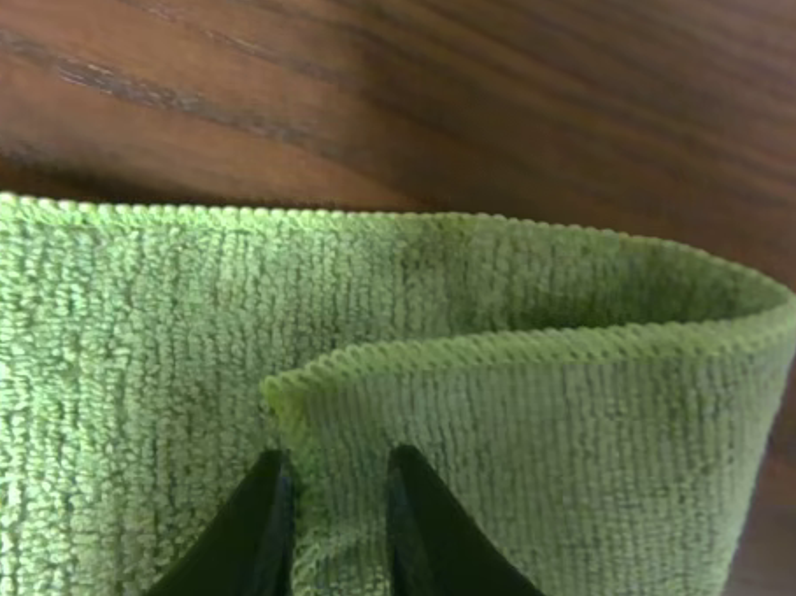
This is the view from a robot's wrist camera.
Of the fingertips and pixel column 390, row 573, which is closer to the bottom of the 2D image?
Pixel column 390, row 573
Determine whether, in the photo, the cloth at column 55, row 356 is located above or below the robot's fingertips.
Above
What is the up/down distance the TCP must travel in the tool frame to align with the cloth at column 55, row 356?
Up: 2.3 cm
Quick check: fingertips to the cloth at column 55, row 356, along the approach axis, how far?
0.6 cm
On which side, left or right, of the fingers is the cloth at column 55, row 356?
Left
